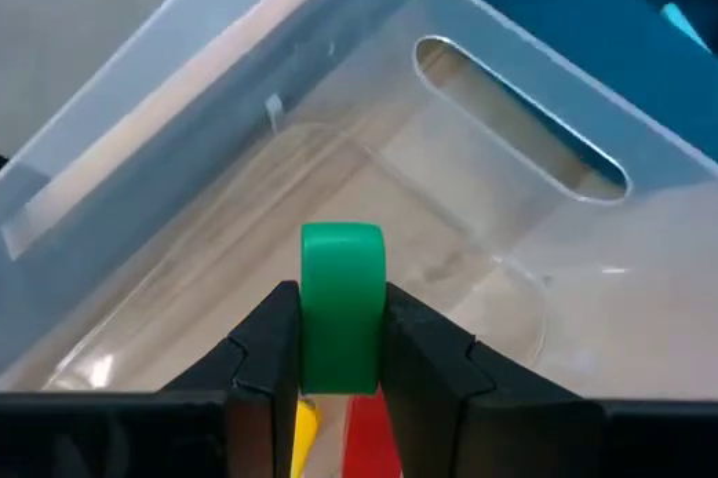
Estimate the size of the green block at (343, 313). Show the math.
Real size ≈ 3.5 cm
Endpoints: (343, 223), (343, 393)
Apparent size = 393 − 223 = 170 px
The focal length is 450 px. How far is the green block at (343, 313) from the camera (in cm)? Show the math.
Depth = focal length × real size / apparent size = 450 × 3.5 / 170 = 9.3 cm
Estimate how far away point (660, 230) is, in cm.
15.4
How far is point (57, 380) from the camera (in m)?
0.160
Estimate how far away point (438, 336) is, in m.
0.076
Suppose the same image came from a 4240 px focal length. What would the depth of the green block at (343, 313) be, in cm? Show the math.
Depth = focal length × real size / apparent size = 4240 × 3.5 / 170 = 87.3 cm
